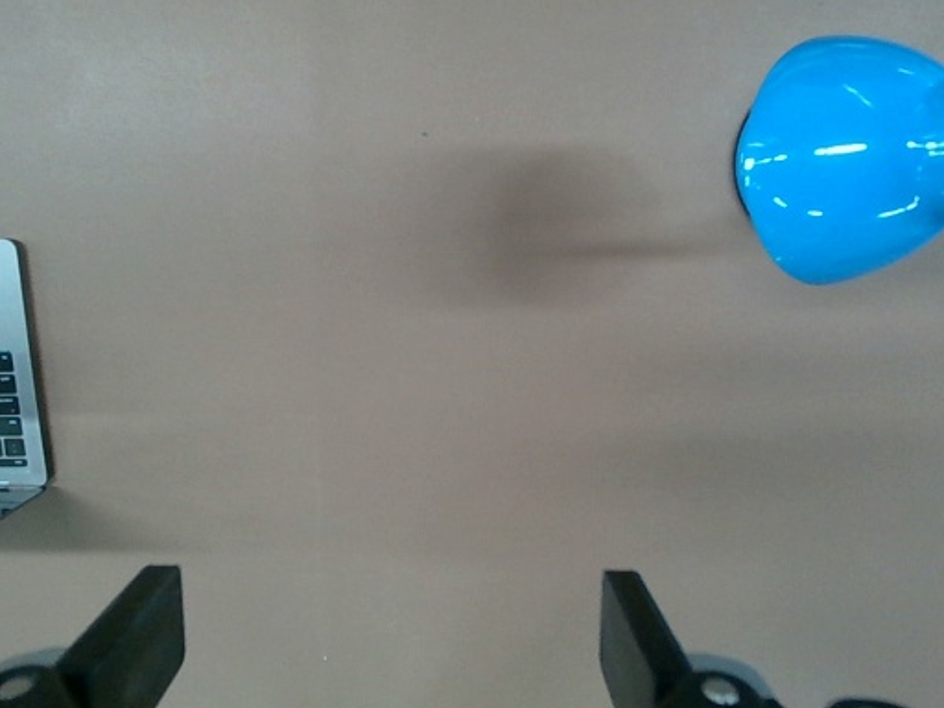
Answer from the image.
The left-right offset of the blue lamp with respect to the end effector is 7.5 inches right.
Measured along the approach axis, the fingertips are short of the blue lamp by 5.9 inches.
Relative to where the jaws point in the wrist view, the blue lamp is 4.7 inches up.
